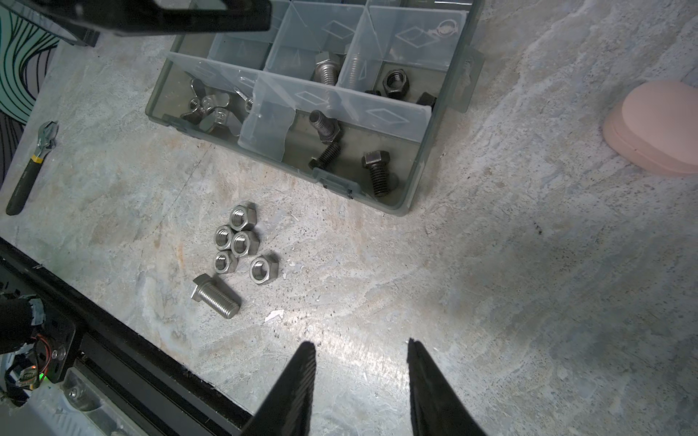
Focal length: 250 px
Q: Is the target, the black screw at (374, 161), left or right of where the fingers are?
A: Easy: right.
Q: how much further forward from the fingertips to the silver screw at (207, 293)
Measure in centimeters.
A: About 12.2 cm, forward only.
Q: In the wrist cam view, is the black screw at (374, 161) up or down from where the gripper points, and by how much? Measure in centimeters.
A: Move 3.3 cm up.
Q: How far from the tips of my gripper is the silver nut at (243, 215)? Measure in centimeters.
A: Approximately 21.0 cm.
